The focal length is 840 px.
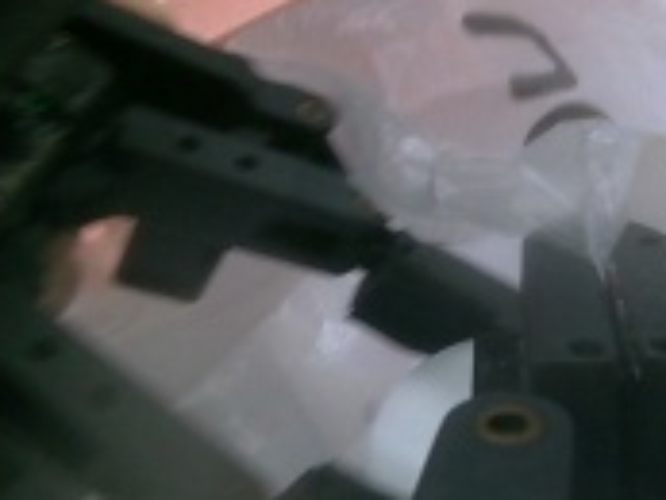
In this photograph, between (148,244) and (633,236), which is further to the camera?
(148,244)

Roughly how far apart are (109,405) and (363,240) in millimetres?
69

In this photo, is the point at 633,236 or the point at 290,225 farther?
the point at 290,225

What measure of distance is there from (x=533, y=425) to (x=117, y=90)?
0.10 meters

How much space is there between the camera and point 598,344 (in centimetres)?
10.0

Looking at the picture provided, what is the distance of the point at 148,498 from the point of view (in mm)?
95

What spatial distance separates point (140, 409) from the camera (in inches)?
3.94

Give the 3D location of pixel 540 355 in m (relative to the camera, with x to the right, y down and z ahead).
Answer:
(0.025, 0.013, 0.098)

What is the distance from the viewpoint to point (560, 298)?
0.368 feet

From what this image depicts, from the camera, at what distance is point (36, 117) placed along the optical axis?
0.404 feet

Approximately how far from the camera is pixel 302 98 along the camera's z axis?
0.17m

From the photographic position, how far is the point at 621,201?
0.440 ft

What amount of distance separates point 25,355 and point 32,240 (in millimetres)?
31

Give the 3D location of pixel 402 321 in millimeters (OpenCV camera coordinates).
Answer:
(14, 14, 165)

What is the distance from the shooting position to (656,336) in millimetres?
97

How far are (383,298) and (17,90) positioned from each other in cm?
7.1

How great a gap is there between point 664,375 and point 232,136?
3.97 inches

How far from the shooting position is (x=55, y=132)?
12.3 centimetres

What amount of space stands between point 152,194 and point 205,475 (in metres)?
0.06

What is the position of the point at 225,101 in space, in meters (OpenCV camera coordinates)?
(-0.019, -0.028, 0.165)
